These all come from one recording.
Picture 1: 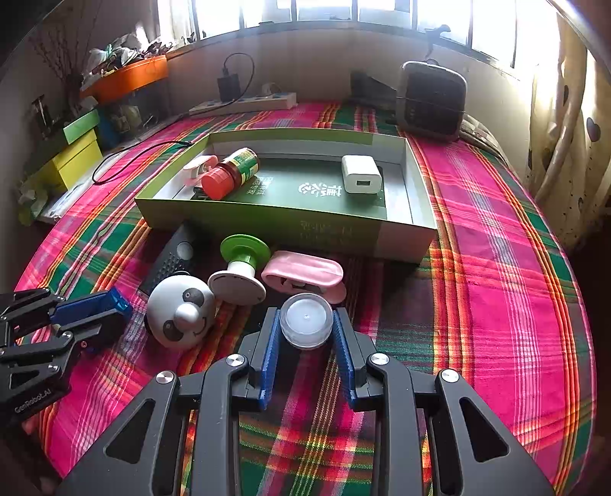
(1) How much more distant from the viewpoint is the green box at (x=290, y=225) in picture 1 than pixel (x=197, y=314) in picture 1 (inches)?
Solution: 1.4 inches
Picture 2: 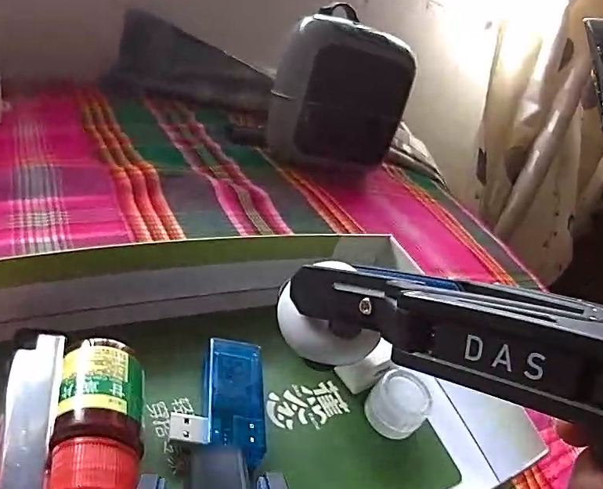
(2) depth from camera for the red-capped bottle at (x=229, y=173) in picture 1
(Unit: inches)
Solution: 7.7 inches
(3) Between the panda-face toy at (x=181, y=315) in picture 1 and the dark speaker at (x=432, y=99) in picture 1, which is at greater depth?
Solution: The dark speaker
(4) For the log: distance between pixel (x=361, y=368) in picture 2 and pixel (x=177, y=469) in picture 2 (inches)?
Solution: 3.7 inches
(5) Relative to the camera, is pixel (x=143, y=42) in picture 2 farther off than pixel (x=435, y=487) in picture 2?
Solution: Yep
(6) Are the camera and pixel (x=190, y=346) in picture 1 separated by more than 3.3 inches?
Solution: Yep
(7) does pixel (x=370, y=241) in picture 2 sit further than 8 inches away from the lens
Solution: Yep
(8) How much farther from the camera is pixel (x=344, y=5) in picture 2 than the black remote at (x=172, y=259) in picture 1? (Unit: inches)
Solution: 10.4 inches
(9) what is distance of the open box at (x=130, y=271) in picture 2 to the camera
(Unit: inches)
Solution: 7.7 inches
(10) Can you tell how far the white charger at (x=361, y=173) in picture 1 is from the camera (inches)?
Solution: 7.5 inches
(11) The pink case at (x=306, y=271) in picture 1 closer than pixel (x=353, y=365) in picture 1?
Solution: Nope
